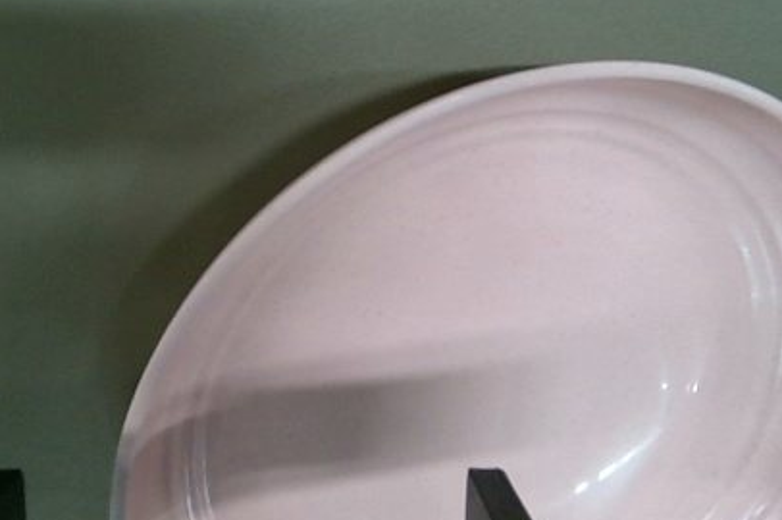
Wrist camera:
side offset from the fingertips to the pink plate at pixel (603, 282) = Right 3.4 inches.
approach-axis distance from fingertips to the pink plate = 1.0 inches.
